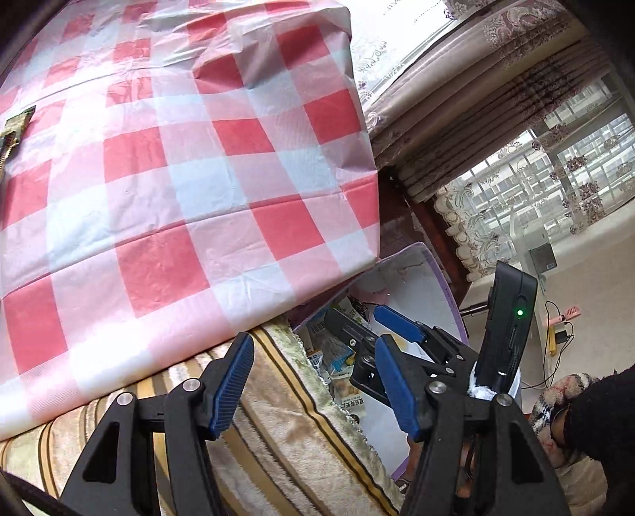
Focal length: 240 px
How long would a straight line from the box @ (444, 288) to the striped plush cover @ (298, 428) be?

Best guess: 37.6 centimeters.

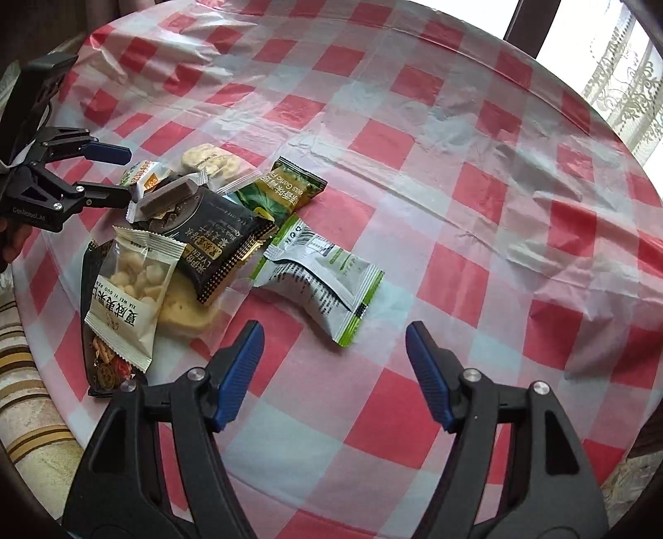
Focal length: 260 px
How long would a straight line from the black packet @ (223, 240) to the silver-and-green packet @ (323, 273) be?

Best guess: 6.1 centimeters.

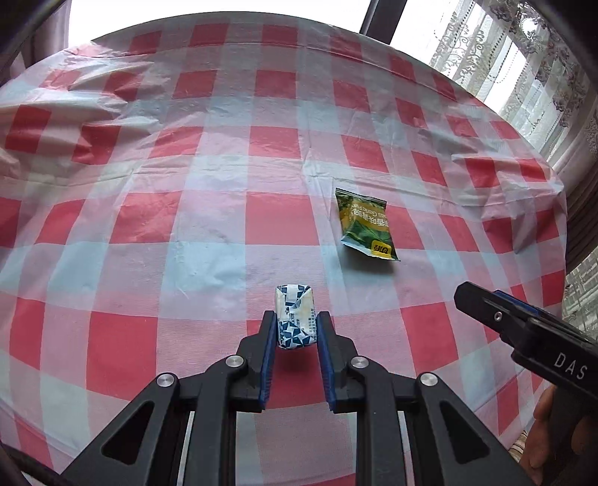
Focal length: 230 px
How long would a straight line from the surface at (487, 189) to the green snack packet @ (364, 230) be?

Best guess: 28.0 centimeters.

